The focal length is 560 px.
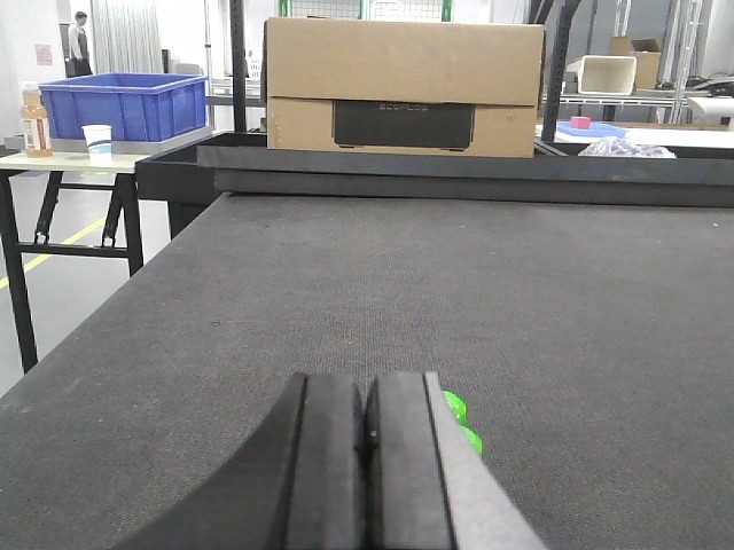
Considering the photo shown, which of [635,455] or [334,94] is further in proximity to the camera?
[334,94]

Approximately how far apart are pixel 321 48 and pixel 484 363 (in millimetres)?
657

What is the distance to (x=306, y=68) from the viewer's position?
0.943 metres

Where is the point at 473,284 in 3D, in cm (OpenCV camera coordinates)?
(13.1, 3.9, 62.1)

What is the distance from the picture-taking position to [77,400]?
40.5cm

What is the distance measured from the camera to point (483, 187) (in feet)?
3.194

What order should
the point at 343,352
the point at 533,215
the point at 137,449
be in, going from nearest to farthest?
the point at 137,449
the point at 343,352
the point at 533,215

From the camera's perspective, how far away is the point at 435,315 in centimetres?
54.5

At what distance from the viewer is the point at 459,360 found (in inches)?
18.36

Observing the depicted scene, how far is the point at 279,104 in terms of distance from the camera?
95.8cm

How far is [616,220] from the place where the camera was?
2.904ft

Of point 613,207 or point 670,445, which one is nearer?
point 670,445

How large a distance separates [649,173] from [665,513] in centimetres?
77.3

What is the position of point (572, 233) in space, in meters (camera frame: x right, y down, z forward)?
(0.316, -0.023, 0.819)

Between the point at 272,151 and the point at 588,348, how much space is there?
2.058ft

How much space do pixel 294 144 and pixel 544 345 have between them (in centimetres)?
61.1

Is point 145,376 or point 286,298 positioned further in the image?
point 286,298

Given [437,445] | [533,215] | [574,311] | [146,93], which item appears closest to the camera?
[437,445]

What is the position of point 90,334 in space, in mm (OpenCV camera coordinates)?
(-233, 75, 503)

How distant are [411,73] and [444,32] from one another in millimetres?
83

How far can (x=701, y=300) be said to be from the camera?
1.952ft

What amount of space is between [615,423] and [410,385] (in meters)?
0.346

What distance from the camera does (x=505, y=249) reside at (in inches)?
29.22
